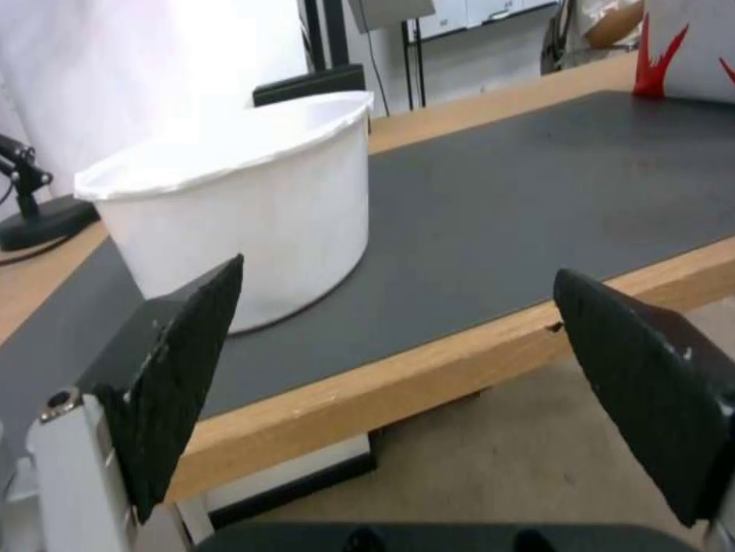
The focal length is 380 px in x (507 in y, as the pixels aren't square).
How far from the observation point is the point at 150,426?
0.079m

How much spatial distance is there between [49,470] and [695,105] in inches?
25.83

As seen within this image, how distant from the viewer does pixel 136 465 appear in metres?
0.075

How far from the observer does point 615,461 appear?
41.24 inches

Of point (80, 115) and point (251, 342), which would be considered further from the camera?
point (80, 115)

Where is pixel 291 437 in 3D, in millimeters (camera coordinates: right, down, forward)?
(-47, 74, 232)

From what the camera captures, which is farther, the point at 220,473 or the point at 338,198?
the point at 338,198

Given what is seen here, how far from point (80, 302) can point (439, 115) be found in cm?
61.0

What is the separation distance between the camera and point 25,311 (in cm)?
37.9

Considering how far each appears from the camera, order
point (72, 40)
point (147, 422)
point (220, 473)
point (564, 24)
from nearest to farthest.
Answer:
point (147, 422)
point (220, 473)
point (72, 40)
point (564, 24)

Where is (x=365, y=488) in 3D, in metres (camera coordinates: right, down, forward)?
(-0.007, 0.466, 1.111)

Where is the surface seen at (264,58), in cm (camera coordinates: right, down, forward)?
(-20.5, -32.6, 75.6)

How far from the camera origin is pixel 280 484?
1.107m

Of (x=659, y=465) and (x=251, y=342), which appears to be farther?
(x=251, y=342)

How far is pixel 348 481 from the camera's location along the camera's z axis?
1138 millimetres

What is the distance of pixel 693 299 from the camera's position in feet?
0.856

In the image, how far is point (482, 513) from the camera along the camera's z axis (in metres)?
1.004

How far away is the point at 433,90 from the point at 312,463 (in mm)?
2492

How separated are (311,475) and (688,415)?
3.773 feet

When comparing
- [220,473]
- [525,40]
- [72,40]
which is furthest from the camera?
[525,40]

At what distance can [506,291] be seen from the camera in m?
0.265

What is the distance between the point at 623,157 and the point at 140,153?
1.589ft

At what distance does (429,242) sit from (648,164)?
0.773ft
